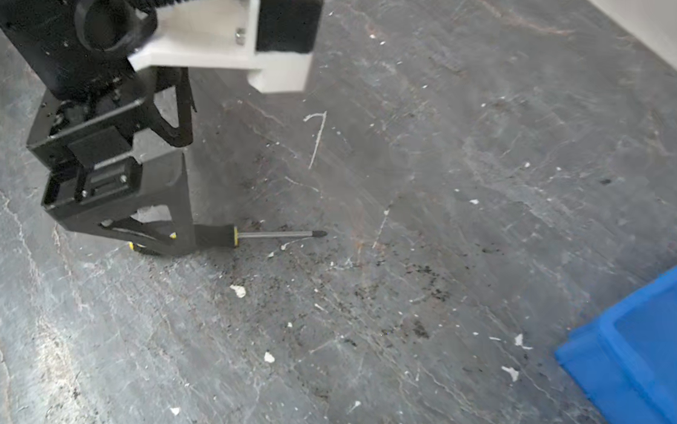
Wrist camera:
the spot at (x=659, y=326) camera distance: 13.9in
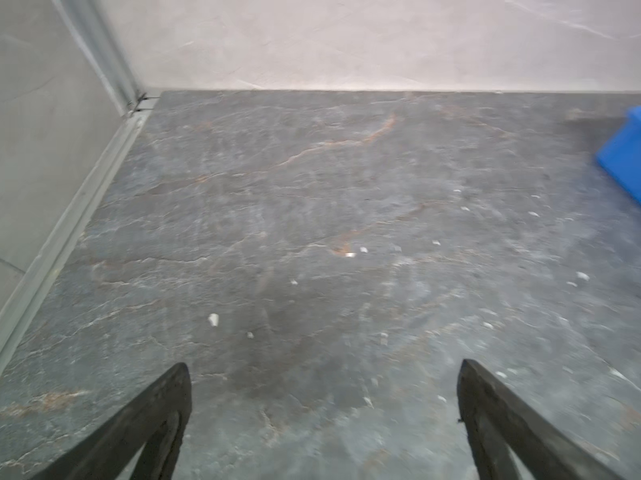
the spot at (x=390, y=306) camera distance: 9.1in
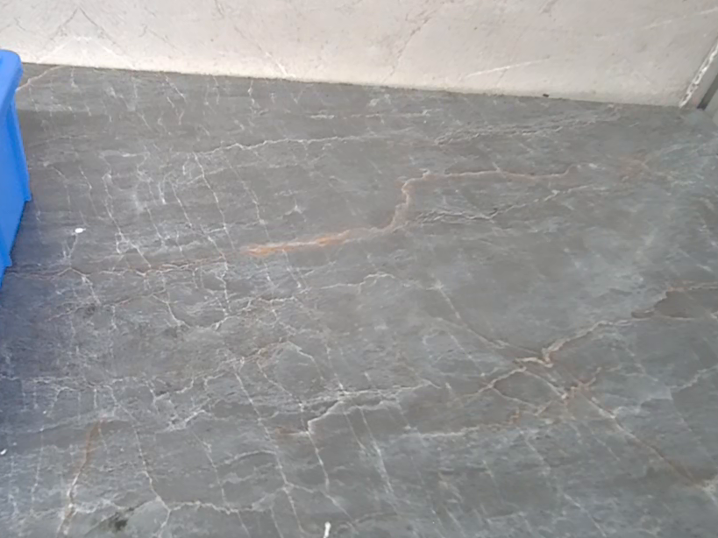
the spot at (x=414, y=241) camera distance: 12.0in
